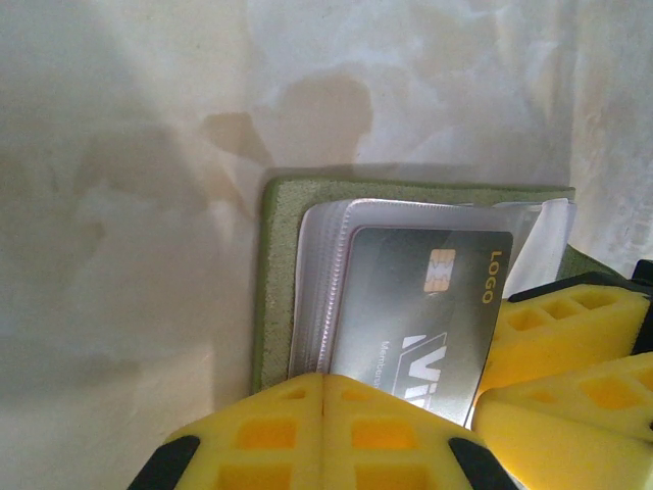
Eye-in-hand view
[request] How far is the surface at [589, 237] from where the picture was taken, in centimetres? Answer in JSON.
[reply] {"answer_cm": 21.3}
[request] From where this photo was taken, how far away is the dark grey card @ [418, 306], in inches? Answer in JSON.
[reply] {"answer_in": 3.8}
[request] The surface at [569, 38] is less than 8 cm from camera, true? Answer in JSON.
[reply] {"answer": false}
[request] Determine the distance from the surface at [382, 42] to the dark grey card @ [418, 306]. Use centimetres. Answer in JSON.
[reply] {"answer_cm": 6.1}
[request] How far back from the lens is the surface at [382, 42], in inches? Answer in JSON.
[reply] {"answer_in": 3.4}
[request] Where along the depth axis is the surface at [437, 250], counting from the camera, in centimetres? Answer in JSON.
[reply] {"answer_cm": 9.5}
